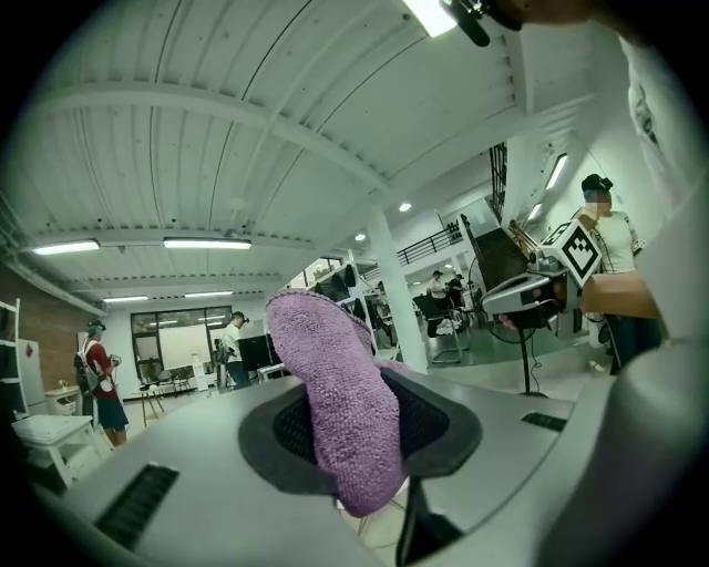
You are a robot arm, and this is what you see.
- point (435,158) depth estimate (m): 1.7
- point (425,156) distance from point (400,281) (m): 1.7
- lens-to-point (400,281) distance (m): 2.1
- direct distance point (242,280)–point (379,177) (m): 3.9
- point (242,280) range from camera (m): 3.8
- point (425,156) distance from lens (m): 1.7
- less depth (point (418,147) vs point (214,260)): point (418,147)
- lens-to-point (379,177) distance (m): 1.9
